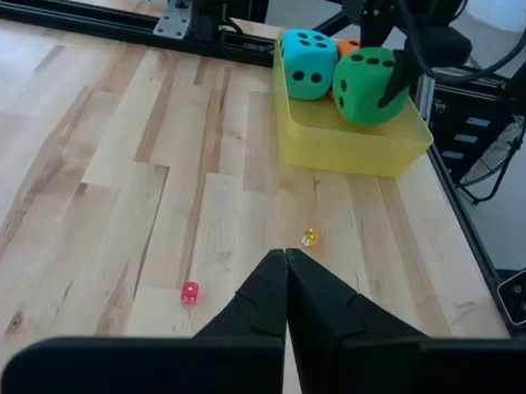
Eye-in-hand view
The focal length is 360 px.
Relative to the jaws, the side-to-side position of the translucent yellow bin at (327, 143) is 7.7 centimeters to the right.
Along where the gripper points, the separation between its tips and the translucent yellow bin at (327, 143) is 32.7 centimeters.
